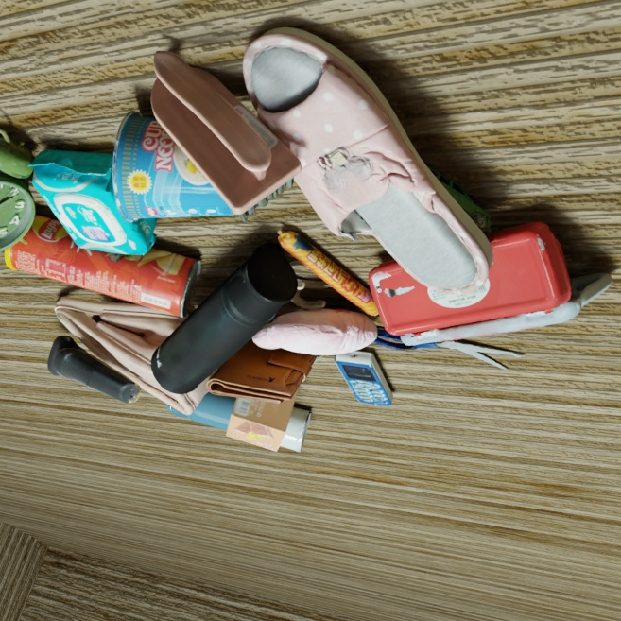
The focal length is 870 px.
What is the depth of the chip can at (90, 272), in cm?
99.0
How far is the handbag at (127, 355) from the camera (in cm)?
118.4
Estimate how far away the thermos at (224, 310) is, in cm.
96.3
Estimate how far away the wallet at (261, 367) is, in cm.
105.2
